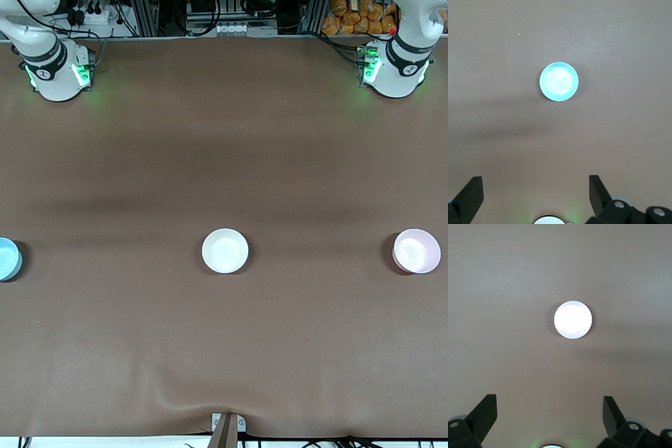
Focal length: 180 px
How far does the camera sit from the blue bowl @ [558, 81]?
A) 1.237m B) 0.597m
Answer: B
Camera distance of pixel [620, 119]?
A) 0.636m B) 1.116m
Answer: A
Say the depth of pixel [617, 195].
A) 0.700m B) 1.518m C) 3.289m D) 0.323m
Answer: A
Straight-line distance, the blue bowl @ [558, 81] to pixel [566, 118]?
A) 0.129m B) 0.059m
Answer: A
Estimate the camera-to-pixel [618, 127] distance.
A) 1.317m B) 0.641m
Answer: B
